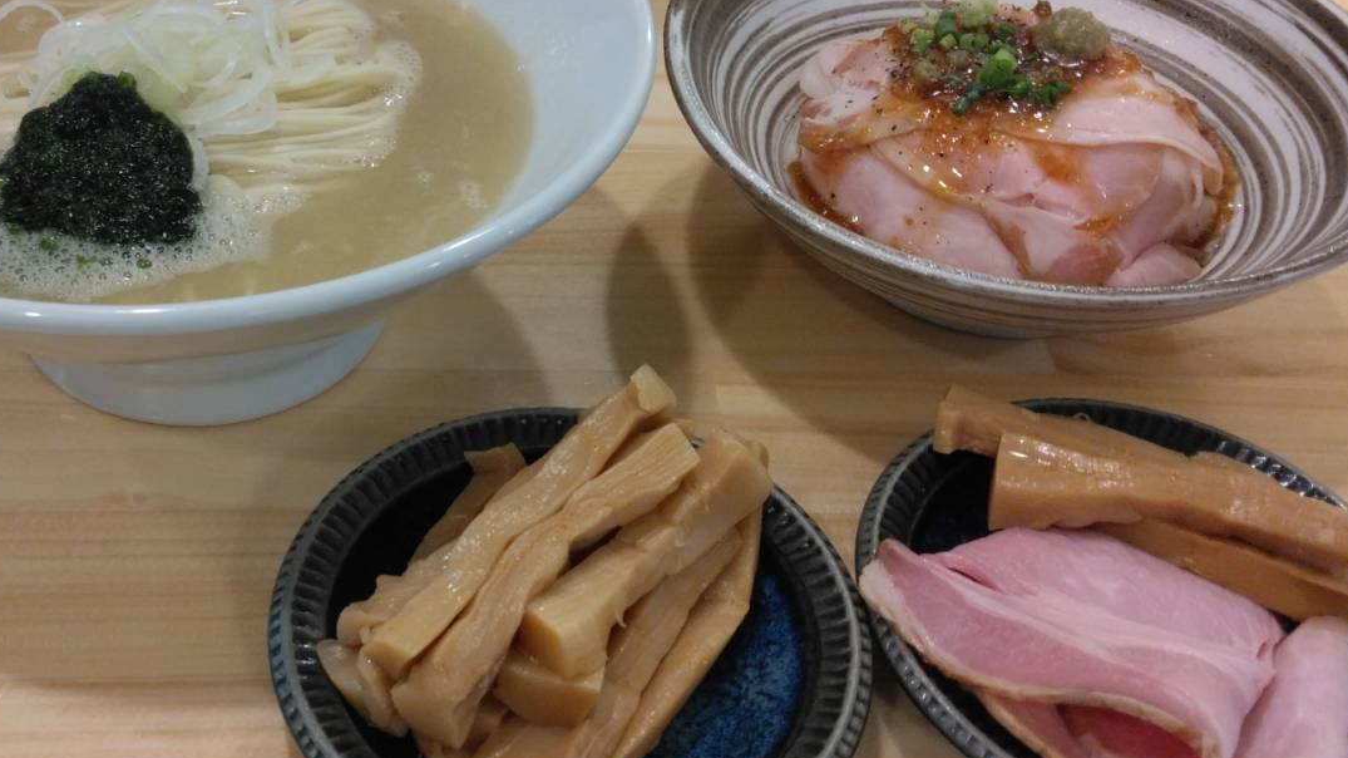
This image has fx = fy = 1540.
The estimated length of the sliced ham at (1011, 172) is 9.7 cm.
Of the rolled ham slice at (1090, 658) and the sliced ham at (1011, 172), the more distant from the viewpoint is the sliced ham.
